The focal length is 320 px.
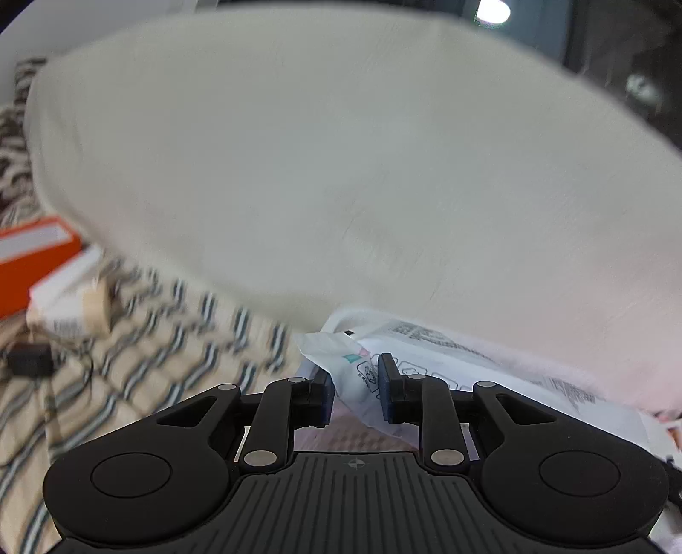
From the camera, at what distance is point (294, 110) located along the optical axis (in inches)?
14.22

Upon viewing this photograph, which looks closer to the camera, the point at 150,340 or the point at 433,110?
the point at 433,110

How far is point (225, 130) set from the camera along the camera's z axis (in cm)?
38.6

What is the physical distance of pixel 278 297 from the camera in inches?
16.94

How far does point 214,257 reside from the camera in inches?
17.27

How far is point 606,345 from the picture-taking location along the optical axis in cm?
32.1

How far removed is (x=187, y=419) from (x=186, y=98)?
51.8 cm

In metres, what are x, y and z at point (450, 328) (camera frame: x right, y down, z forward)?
(0.114, 0.043, 0.372)

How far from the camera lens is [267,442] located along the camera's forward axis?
0.067 meters

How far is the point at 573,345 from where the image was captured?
0.334 m

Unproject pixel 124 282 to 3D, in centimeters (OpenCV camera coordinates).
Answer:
(-39.9, -1.6, 44.3)

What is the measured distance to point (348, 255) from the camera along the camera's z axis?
387 mm

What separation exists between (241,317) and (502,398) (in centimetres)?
42.0

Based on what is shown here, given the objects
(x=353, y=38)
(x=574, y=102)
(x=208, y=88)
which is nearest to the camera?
(x=574, y=102)

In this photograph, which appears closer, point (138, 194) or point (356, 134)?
point (356, 134)

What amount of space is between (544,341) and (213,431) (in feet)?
1.264

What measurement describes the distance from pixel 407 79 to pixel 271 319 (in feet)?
1.224

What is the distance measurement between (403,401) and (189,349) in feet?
1.289

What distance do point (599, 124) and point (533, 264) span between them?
219 millimetres

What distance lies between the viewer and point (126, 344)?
365mm

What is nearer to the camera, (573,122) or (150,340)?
(573,122)

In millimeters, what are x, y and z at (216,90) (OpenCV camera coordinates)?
(-210, -302, 376)

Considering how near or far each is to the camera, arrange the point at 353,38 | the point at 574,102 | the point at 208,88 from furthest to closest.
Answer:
the point at 208,88 → the point at 353,38 → the point at 574,102
